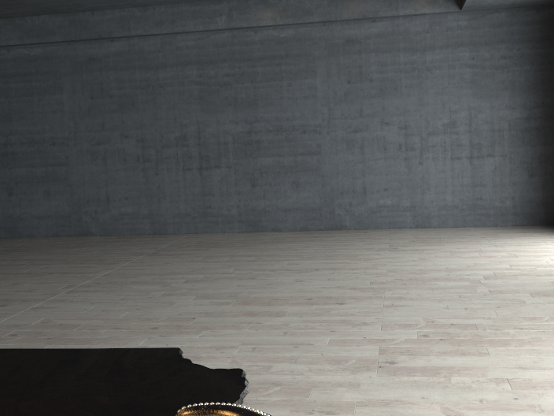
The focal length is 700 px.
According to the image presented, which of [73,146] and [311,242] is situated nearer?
[311,242]

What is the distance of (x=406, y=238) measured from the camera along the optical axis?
11543 millimetres

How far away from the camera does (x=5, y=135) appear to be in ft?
45.7

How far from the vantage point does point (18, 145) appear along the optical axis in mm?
13897

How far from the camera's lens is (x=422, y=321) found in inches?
249

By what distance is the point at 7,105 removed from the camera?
45.4 ft

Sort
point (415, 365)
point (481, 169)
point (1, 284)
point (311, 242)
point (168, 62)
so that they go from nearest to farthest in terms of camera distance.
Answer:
1. point (415, 365)
2. point (1, 284)
3. point (311, 242)
4. point (481, 169)
5. point (168, 62)

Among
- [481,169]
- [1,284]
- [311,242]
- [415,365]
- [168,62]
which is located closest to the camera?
[415,365]

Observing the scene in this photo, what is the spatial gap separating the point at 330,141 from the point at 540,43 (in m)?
4.01

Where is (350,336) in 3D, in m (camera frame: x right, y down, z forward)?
(0.62, 1.08, 5.96)

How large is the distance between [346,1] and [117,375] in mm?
11034

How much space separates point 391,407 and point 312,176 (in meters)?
8.78

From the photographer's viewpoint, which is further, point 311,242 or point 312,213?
point 312,213

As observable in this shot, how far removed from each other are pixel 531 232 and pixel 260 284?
5426 mm

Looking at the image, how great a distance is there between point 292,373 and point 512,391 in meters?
1.51

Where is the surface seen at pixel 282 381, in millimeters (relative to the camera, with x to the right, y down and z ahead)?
(41, 1208, 4908)

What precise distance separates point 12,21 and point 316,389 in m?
11.4

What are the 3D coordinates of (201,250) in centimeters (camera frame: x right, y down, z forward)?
(-123, 68, 1130)

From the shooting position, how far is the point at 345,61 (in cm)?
1263

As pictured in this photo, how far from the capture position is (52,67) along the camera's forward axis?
536 inches

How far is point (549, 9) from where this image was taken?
470 inches

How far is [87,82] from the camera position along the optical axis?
13.5m
